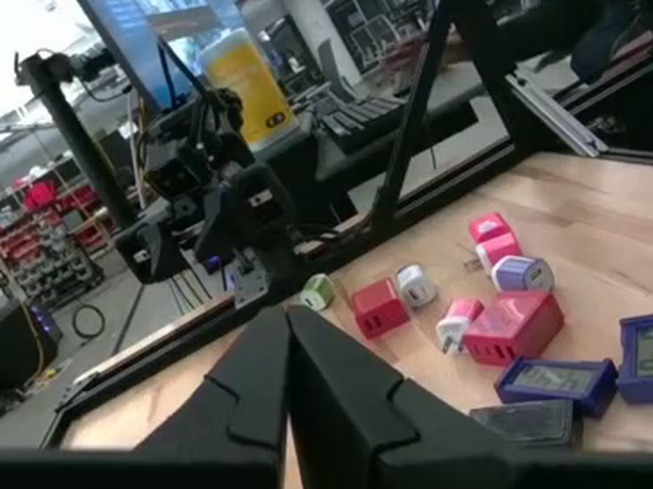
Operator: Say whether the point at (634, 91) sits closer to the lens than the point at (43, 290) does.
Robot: Yes
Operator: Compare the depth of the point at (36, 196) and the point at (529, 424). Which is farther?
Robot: point at (36, 196)
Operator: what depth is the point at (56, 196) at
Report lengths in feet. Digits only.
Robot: 16
